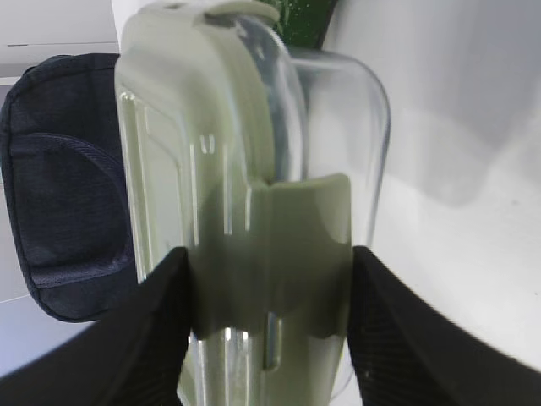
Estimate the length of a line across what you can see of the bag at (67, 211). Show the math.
True size ≈ 22.3 cm
Endpoints: (55, 56), (77, 321)
Size in pixels = √((77 − 55)² + (321 − 56)²) = 266 px
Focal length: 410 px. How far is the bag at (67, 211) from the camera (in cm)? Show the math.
Distance = focal length × true size / size in pixels = 410 × 22.3 / 266 = 34.4 cm
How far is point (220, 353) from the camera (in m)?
0.107
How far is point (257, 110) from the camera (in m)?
0.089
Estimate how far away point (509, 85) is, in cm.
15.3
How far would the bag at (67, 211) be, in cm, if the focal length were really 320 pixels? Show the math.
Distance = focal length × true size / size in pixels = 320 × 22.3 / 266 = 26.8 cm
